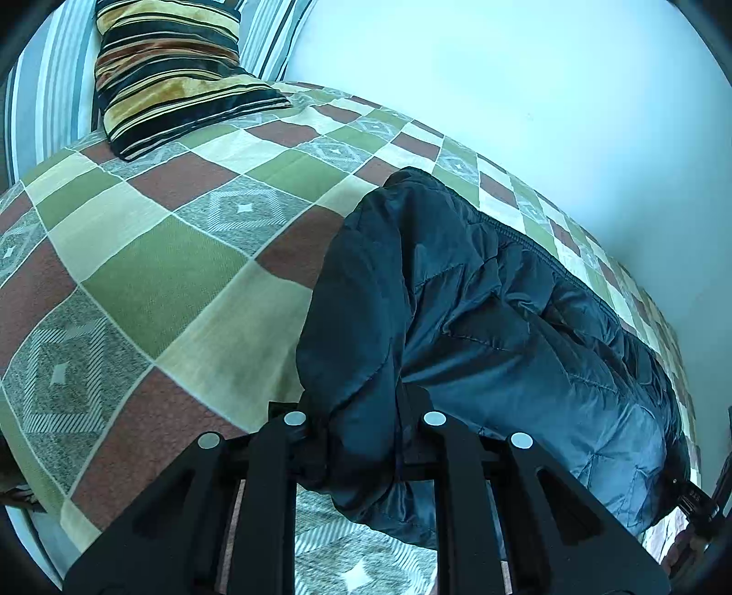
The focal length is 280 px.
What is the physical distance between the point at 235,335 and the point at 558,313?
271 mm

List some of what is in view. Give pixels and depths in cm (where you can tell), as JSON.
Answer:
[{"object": "dark blue quilted jacket", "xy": [481, 311], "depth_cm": 17.3}, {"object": "grey striped pillow", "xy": [51, 83]}, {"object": "checked bedspread", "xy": [160, 275], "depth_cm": 16.2}, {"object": "pale wall", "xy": [549, 92], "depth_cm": 50.9}]

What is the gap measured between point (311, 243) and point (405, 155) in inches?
13.44

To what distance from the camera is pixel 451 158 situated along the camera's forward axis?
555mm

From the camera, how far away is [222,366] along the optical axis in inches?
5.62

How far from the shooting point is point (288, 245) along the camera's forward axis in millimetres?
226

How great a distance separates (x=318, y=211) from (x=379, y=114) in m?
0.507

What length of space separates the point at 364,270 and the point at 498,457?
3.61 inches

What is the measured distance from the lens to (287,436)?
0.068 metres

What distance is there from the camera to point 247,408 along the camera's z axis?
0.439ft

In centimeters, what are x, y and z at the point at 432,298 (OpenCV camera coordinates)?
(3.7, 0.1, 15.8)

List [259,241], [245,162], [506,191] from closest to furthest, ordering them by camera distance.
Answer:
1. [259,241]
2. [245,162]
3. [506,191]

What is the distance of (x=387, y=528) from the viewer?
84mm

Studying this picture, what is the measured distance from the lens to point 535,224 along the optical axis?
1.612ft

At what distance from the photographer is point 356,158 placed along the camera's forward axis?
1.296ft

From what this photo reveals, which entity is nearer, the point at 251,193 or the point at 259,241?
the point at 259,241

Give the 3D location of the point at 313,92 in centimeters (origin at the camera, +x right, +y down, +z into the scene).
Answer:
(-14.8, -55.8, 61.9)
